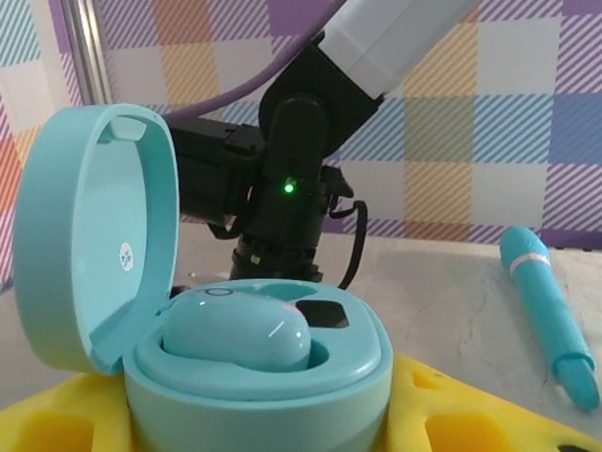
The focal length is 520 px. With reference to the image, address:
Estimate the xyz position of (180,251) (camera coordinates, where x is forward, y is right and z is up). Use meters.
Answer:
(0.691, -0.161, -0.033)

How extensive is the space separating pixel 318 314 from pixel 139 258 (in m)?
0.039

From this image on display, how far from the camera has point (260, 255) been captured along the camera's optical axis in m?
0.358

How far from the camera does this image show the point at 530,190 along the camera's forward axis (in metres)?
0.692

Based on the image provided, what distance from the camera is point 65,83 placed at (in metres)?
0.754

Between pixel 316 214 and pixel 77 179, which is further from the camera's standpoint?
pixel 316 214

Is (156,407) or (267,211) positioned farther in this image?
(267,211)

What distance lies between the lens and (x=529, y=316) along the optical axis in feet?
1.615

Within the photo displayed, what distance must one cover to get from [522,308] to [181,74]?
548 millimetres

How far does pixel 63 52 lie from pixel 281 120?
59.1cm

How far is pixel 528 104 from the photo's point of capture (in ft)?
2.128

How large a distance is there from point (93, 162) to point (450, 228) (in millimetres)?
706

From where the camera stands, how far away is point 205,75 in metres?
0.749

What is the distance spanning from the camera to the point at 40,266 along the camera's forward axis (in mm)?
59

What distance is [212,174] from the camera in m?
0.350

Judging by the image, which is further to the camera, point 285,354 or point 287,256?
point 287,256

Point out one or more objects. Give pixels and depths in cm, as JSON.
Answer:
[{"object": "held case", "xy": [259, 439], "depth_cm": 6.0}, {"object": "turquoise charging case", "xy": [259, 395], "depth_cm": 6.1}]

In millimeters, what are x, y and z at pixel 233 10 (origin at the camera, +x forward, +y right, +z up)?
(697, -92, 297)
